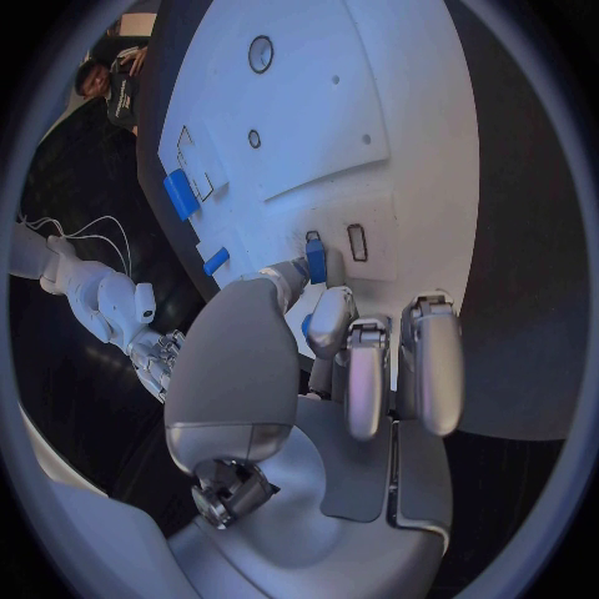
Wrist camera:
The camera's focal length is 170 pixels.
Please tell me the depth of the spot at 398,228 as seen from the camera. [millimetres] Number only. 106
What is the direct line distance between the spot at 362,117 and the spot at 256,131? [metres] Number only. 0.085
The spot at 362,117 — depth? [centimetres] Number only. 7.3
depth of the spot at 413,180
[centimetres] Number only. 8.2
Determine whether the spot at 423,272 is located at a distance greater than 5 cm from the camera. yes
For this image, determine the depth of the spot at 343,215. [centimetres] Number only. 11.6
